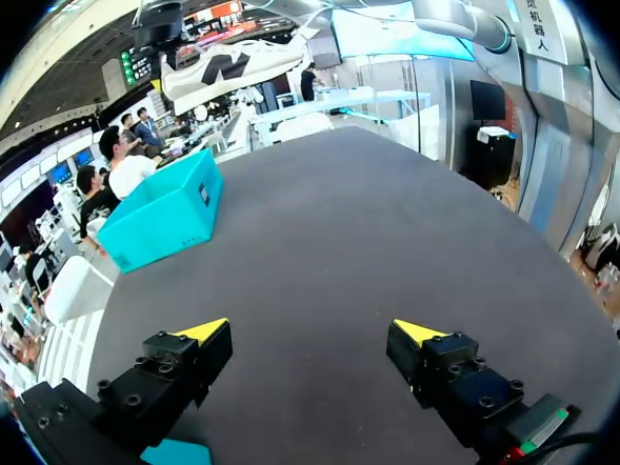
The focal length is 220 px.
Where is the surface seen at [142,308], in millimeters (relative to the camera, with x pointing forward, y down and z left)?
(336, 150, 338)

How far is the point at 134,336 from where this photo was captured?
11.14 inches

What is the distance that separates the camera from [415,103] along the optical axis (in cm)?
238.4

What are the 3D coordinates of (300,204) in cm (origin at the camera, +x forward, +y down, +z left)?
(50.5, -6.4, 2.2)

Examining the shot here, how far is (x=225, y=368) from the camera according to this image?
0.762 ft

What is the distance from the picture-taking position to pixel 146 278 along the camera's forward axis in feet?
1.343

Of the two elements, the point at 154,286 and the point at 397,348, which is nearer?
the point at 397,348

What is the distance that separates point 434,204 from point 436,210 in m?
0.022

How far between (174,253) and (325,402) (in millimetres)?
454

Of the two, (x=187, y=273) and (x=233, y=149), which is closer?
(x=187, y=273)

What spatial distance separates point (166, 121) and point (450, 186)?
6689mm

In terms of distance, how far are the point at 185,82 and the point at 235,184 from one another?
1.387 feet

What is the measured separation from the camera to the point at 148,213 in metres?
0.383

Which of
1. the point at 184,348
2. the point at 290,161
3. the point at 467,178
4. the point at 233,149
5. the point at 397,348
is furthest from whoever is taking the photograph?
the point at 233,149

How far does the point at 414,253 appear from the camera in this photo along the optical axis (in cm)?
32.5

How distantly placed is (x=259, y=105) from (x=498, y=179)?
3.480 meters

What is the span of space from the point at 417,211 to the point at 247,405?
426 millimetres

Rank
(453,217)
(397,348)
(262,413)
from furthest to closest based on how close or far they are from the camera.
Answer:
(453,217), (262,413), (397,348)

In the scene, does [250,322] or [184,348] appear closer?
[184,348]

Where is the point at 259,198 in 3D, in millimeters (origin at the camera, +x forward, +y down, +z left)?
(573, -90, 133)

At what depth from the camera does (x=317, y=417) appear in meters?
0.173

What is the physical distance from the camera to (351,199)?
0.481 m

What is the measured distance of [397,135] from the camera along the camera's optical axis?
206.7cm
